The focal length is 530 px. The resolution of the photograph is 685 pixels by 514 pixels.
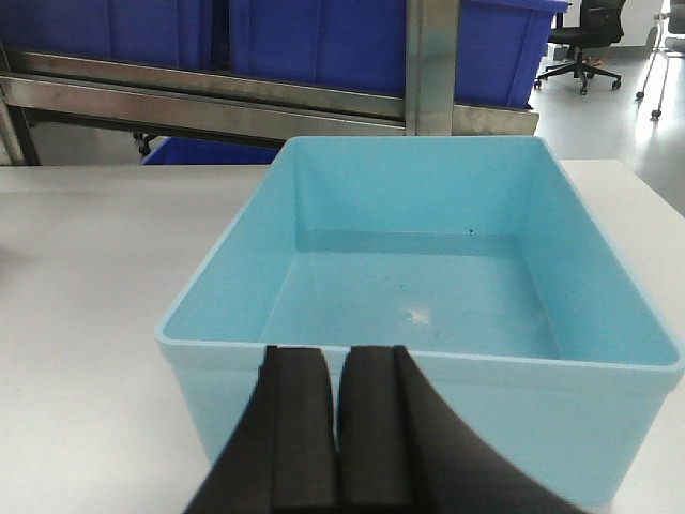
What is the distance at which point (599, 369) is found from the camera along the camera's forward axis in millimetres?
223

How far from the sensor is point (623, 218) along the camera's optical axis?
22.00 inches

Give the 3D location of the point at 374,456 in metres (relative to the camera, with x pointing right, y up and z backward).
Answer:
(0.005, -0.032, -0.079)

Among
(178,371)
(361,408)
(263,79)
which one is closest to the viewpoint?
(361,408)

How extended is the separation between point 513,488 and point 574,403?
0.634 ft

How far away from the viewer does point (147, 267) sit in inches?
19.80

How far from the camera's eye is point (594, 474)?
264 mm

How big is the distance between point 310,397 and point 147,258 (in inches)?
18.33

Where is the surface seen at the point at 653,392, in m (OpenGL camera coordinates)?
(0.132, -0.065, -0.227)

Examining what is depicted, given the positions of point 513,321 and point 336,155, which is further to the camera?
point 336,155

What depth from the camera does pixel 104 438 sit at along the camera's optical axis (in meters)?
0.329

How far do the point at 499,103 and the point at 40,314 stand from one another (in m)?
0.586

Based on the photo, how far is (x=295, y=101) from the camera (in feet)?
2.386

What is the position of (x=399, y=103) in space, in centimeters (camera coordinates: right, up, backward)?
(7.7, 18.3, -70.9)

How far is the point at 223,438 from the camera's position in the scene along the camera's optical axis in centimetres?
27.9

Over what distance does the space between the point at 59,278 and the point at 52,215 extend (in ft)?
0.494

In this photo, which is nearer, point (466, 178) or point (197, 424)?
point (197, 424)

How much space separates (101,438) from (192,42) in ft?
1.819

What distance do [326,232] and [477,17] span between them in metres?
0.351

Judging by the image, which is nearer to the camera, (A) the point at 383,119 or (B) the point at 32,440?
(B) the point at 32,440

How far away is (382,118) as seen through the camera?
73.0cm

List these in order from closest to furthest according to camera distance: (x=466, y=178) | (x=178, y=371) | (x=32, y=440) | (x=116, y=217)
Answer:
(x=178, y=371) → (x=32, y=440) → (x=466, y=178) → (x=116, y=217)

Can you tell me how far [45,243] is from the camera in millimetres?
554
